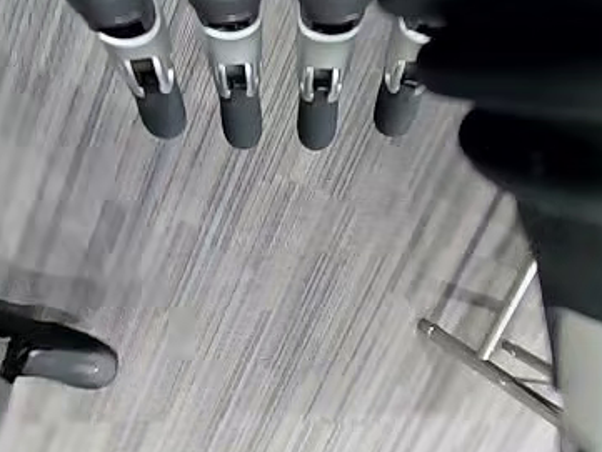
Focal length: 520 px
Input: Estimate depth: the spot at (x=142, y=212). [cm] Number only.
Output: 67.2
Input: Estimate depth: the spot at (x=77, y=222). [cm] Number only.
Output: 63.3
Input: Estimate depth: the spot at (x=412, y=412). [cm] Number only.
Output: 125.4
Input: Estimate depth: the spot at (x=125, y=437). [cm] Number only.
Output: 78.5
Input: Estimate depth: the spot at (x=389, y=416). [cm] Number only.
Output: 119.7
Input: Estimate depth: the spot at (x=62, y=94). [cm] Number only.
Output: 57.6
